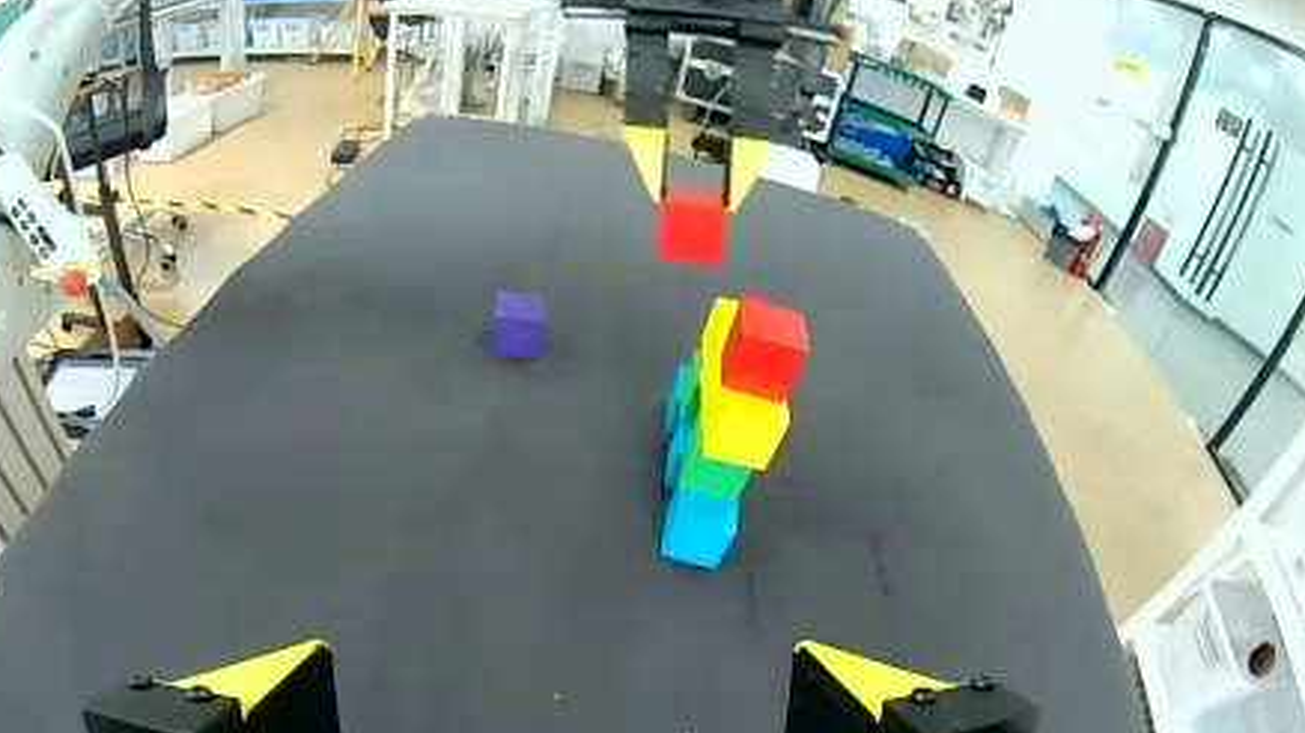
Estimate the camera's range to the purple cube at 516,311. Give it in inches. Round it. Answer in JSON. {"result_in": 15}
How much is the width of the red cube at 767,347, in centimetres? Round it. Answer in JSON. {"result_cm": 4}
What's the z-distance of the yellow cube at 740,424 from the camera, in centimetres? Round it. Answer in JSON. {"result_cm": 26}
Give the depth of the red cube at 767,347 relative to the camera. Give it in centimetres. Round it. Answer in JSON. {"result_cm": 25}
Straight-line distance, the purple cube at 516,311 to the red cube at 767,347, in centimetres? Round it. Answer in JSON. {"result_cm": 18}
